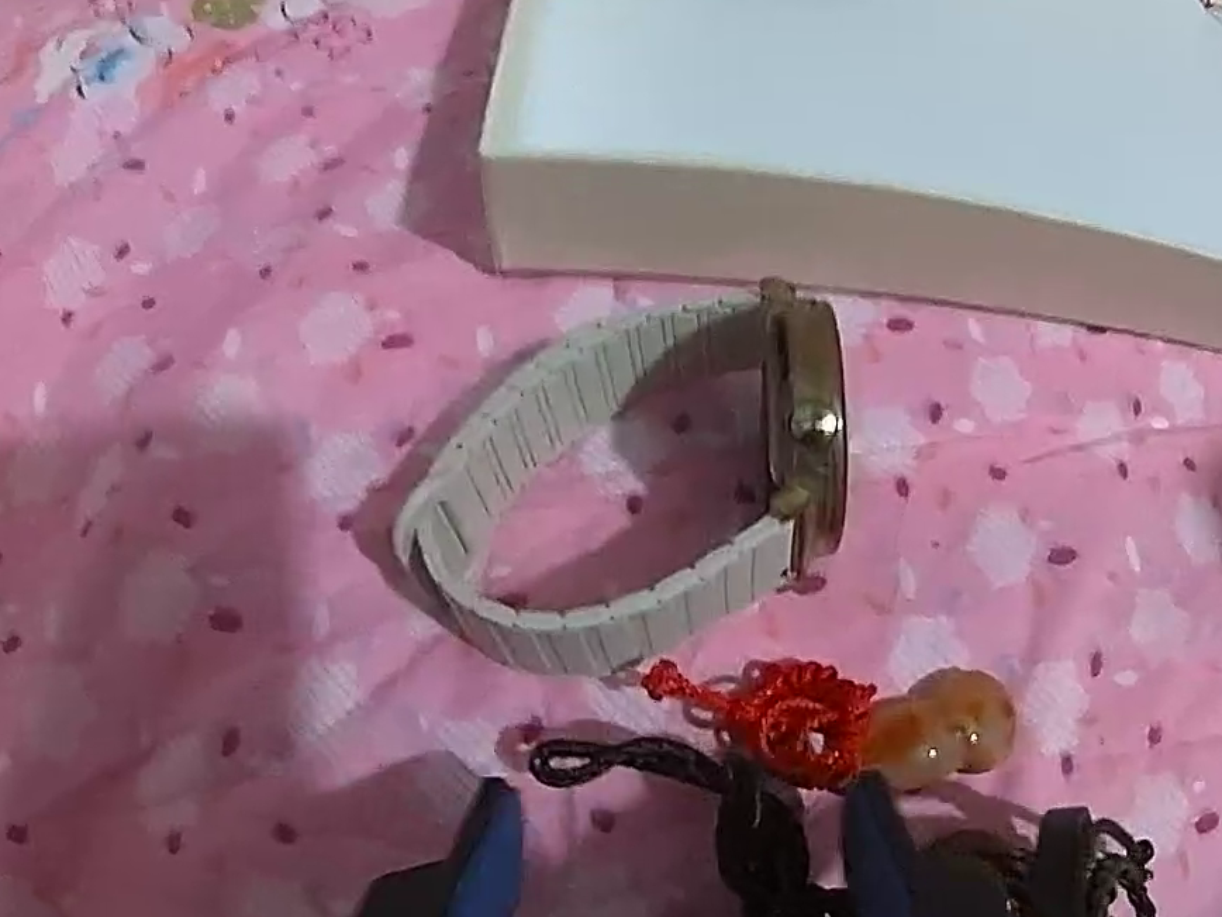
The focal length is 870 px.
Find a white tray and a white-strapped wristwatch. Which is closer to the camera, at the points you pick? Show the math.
White tray: at (1011, 110), depth: about 21.0 cm
White-strapped wristwatch: at (596, 371), depth: about 15.0 cm
Compare the depths: 15.0 < 21.0
Closer: white-strapped wristwatch
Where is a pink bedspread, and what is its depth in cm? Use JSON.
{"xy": [17, 657], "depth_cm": 13.1}
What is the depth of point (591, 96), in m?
0.19
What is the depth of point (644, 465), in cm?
15.8
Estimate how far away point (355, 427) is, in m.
0.15
